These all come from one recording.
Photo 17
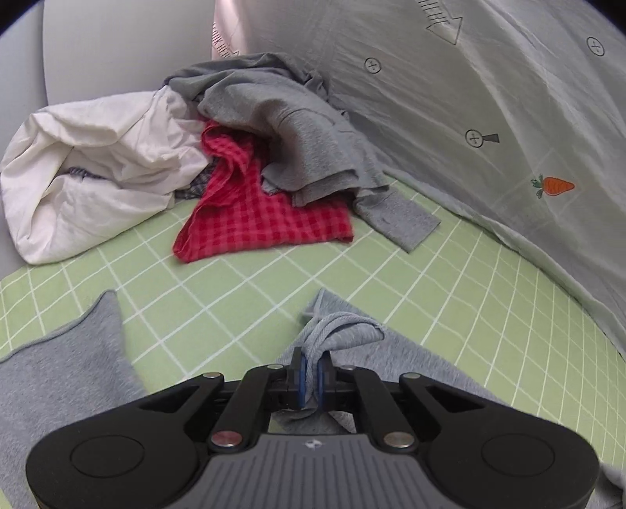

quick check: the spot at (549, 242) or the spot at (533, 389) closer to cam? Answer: spot at (533, 389)
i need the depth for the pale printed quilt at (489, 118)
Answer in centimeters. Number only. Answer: 29.4
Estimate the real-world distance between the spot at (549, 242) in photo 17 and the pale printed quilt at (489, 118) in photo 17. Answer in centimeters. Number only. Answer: 20.7
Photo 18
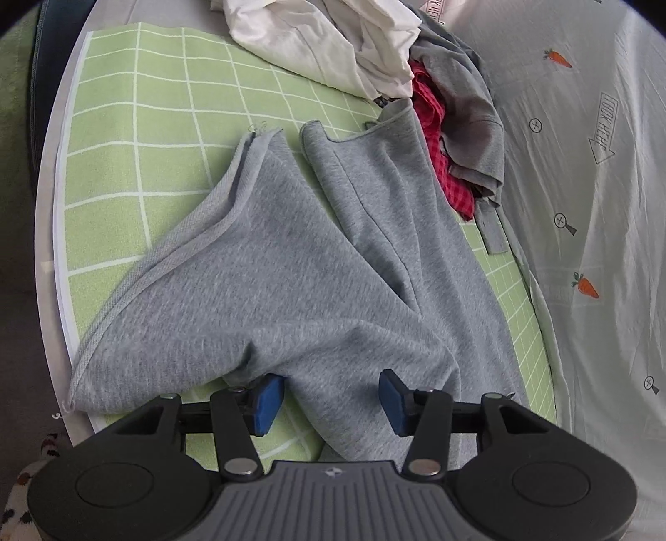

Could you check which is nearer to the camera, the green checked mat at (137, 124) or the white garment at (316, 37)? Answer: green checked mat
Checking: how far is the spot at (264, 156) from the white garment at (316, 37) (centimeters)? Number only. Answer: 20.5
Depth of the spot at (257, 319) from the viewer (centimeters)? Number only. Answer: 14.3
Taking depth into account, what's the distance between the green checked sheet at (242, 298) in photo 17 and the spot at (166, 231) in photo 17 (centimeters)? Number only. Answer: 12.3
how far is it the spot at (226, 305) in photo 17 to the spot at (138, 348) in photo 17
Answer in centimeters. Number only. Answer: 8.2
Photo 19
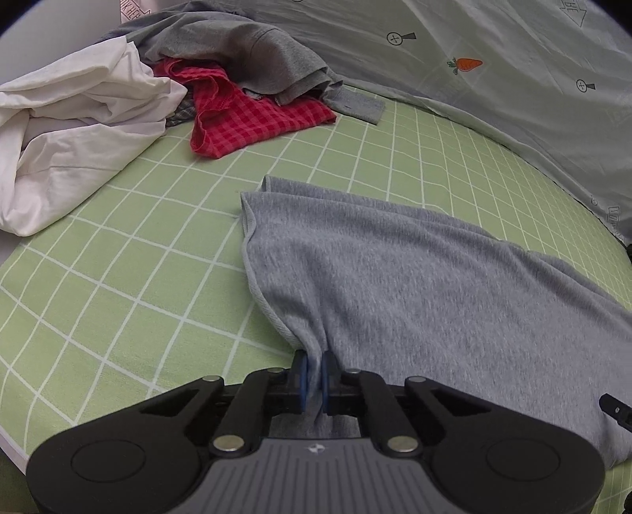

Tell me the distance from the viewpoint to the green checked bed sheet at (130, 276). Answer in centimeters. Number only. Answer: 17.9
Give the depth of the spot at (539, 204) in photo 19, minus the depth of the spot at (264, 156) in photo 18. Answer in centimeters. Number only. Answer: 20.3
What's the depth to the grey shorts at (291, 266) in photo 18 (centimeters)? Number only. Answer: 15.9
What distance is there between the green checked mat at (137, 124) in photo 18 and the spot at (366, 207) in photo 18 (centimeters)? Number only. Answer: 18.2
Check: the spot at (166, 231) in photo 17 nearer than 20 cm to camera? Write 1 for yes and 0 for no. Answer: 0
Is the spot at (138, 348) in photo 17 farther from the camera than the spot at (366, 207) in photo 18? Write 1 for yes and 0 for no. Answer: 0
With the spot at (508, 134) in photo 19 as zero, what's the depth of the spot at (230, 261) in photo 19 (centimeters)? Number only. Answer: -24.8
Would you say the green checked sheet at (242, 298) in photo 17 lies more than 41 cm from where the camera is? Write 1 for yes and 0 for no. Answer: 0
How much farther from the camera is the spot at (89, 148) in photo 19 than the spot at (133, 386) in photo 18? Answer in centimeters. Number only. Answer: 8.4
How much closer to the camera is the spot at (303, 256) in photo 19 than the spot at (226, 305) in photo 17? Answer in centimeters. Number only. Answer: 4.9
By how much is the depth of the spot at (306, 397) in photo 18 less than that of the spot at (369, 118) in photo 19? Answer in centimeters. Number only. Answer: 21.5
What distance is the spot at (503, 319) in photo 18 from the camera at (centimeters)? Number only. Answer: 36.7
